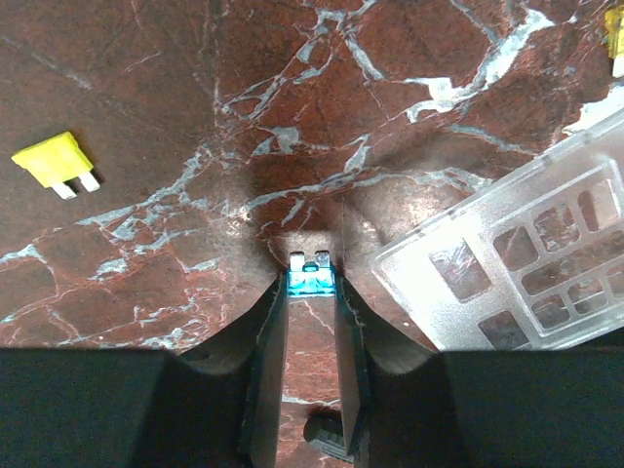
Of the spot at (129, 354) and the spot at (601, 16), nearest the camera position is the spot at (129, 354).
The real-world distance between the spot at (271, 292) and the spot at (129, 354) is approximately 9 cm.
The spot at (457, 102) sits 11 cm from the camera.
